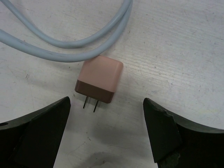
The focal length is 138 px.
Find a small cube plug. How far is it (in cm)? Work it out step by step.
Position in the image: (100, 83)
Edges: (78, 76), (115, 89)
Size in pixels = sqrt((115 - 78)^2 + (89 - 76)^2) = 39 px
Real size ≈ 4.2 cm
Depth = focal length * real size / size in pixels = 138 * 4.2 / 39 = 14.9 cm
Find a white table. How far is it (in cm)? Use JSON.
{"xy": [175, 52], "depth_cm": 15.4}
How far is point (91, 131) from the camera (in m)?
0.168
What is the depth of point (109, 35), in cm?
15.9
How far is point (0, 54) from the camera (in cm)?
17.8
